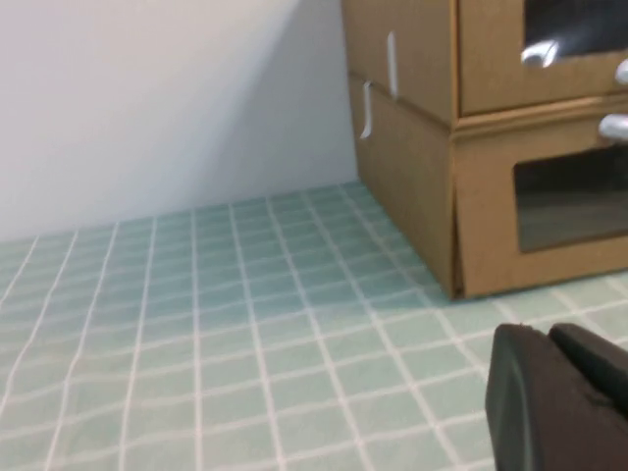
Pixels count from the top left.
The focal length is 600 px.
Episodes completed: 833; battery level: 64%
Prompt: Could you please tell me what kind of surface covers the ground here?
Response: A pale greenish tiled floor

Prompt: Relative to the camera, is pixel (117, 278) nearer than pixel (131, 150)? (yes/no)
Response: yes

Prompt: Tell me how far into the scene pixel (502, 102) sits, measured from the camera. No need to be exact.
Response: 17 inches

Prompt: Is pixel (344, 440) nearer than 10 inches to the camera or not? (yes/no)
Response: no

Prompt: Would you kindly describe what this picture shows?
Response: A brown cabinet with dark panels stands on a pale tiled floor near a plain light wall, with part of a dark gripper at the lower right.

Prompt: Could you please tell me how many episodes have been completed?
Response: So far, 833 episodes have been completed.

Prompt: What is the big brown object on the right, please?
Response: A cabinet

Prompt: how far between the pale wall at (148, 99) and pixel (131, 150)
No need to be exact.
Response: 3 inches

